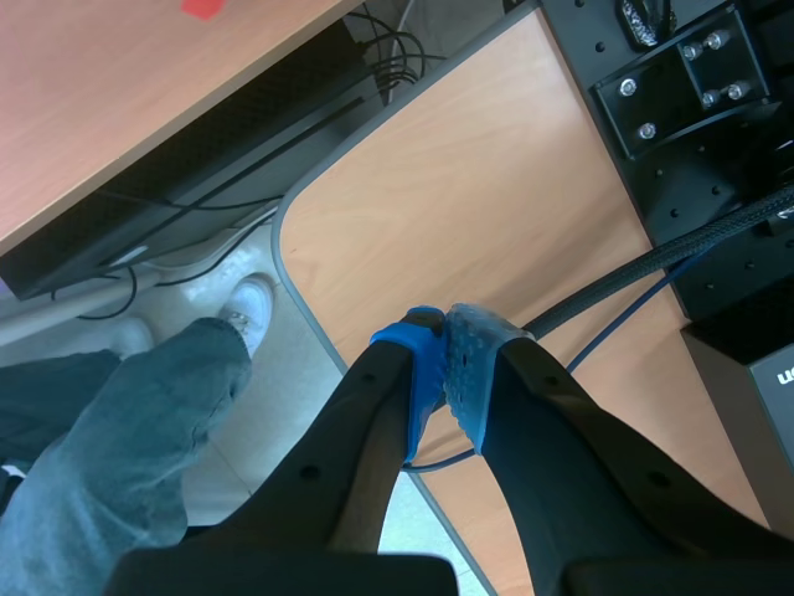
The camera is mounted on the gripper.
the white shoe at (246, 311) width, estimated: 10.1 centimetres.
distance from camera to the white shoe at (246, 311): 107.8 centimetres.
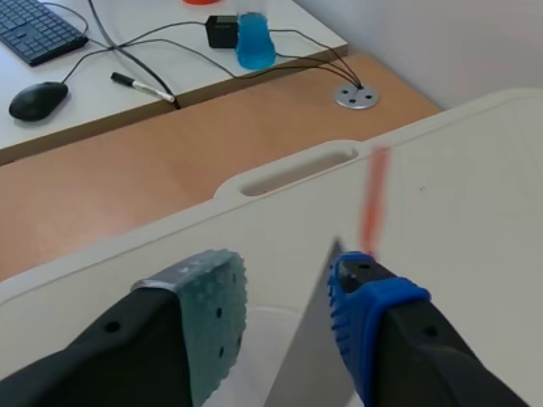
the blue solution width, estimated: 5.6 centimetres.
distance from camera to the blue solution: 87.7 centimetres.
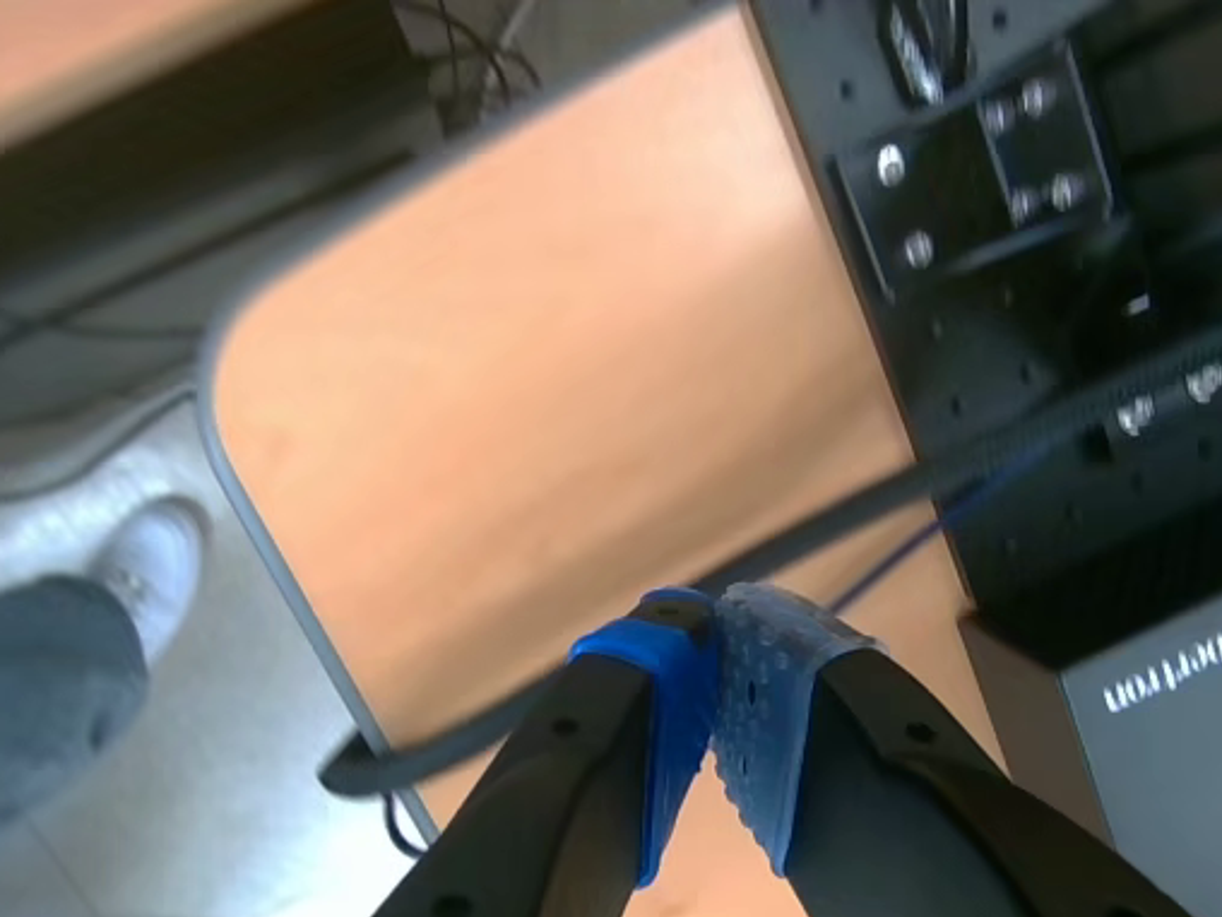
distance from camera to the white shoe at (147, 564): 101.3 centimetres.
